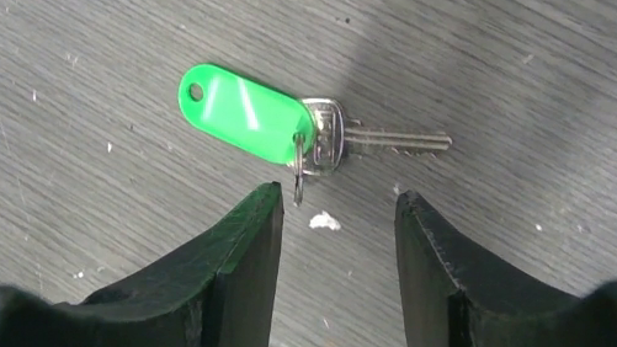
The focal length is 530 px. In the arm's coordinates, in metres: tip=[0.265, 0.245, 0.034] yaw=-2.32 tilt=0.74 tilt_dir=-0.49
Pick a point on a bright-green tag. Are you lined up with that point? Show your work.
Bright-green tag: pixel (246, 113)
Where the gripper would land if lowered vertically: (355, 182)
Offset right in the image ≈ -0.035 m
Offset up in the image ≈ 0.022 m
Image right, in the arm's axes = (cos(yaw), sin(yaw)) = (cos(-2.32), sin(-2.32)) = (-0.681, -0.732)
Image up, in the arm's axes = (-sin(yaw), cos(yaw)) = (0.732, -0.681)
Move = offset right × image right + offset up × image up = -0.035 × (-0.681, -0.732) + 0.022 × (0.732, -0.681) = (0.040, 0.011) m
Goal = tip + move = (0.265, 0.245) + (0.040, 0.011) = (0.305, 0.256) m
Length of the move = √(0.040² + 0.011²) = 0.041 m
Lined up (within 0.02 m)? 0.041 ≥ 0.02, so no
